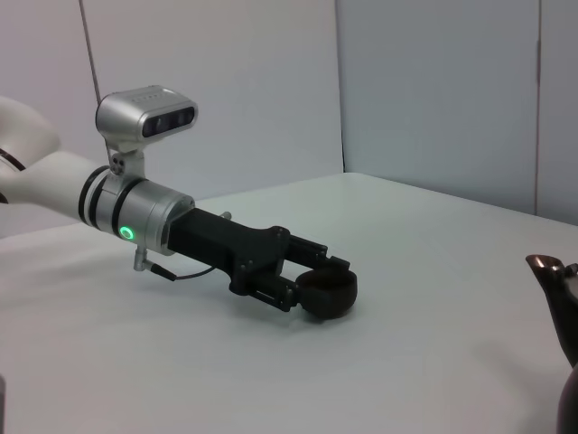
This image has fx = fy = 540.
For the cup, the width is 0.047 meters.
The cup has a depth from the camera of 0.424 meters.
